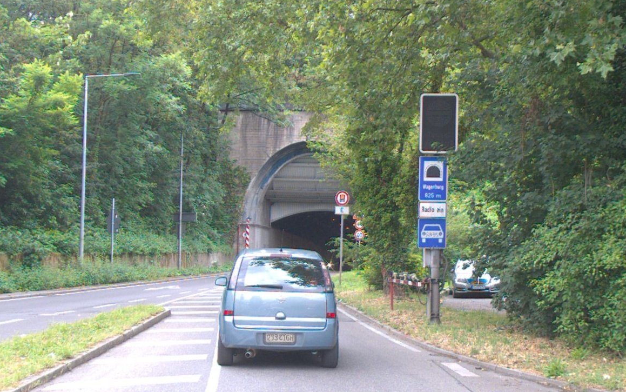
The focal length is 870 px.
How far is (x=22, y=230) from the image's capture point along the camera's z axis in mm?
34955

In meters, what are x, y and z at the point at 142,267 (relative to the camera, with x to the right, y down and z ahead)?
(-8.51, 3.41, 43.97)

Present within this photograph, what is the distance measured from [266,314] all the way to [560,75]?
597cm

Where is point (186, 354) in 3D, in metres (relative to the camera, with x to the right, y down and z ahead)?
(-1.90, 2.28, 13.12)

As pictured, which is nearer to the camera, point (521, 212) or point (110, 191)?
point (521, 212)

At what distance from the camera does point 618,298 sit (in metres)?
12.2

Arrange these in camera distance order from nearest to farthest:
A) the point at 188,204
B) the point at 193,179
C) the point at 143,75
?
the point at 143,75 → the point at 193,179 → the point at 188,204

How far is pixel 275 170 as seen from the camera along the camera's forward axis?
75.6m

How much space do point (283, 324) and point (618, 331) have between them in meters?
5.03

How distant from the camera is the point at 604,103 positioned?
45.1 feet

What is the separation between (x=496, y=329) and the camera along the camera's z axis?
646 inches

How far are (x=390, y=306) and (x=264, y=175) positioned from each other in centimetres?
5277

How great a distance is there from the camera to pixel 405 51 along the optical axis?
17.7m

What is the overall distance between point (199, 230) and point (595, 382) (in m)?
54.6

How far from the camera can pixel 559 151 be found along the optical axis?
14.0m

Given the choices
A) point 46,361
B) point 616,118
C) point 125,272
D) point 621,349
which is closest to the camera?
point 46,361

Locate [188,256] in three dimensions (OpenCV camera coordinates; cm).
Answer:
(-799, 366, 5597)

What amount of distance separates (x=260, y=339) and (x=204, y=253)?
5023 cm

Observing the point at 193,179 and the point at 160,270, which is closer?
the point at 160,270

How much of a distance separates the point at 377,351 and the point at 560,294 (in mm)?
3201

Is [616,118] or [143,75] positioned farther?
[143,75]

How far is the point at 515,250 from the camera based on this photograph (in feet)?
50.3

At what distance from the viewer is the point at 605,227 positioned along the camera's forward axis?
41.9ft
